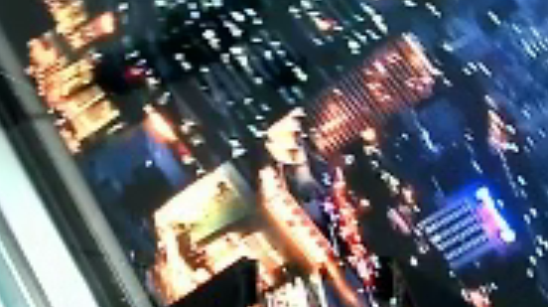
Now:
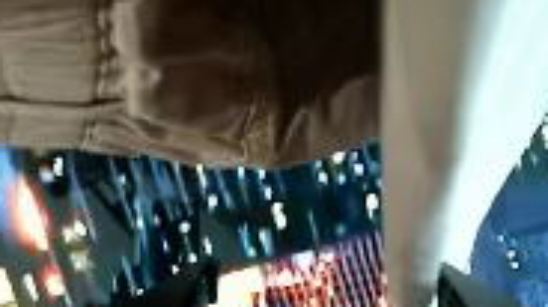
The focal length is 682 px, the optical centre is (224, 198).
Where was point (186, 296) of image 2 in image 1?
on the gripper
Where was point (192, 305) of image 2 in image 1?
on the gripper
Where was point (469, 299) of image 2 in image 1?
on the gripper
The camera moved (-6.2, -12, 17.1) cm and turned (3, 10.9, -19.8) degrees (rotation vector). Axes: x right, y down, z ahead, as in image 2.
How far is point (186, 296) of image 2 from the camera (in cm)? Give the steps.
Match in image 1: it moves with the camera, so can't triangulate
Estimated depth: about 14.1 cm
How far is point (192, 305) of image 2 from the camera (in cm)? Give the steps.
Match in image 1: it moves with the camera, so can't triangulate
Estimated depth: about 14.6 cm
